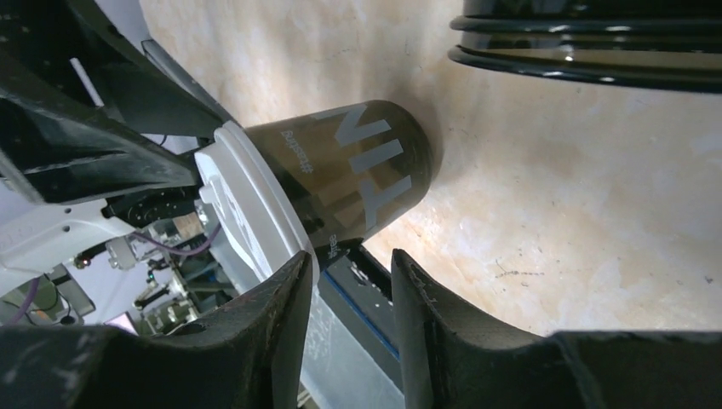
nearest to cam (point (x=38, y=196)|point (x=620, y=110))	point (x=620, y=110)
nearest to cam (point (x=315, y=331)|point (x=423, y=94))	point (x=423, y=94)
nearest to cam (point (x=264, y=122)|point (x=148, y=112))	point (x=148, y=112)
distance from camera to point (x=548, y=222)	169 mm
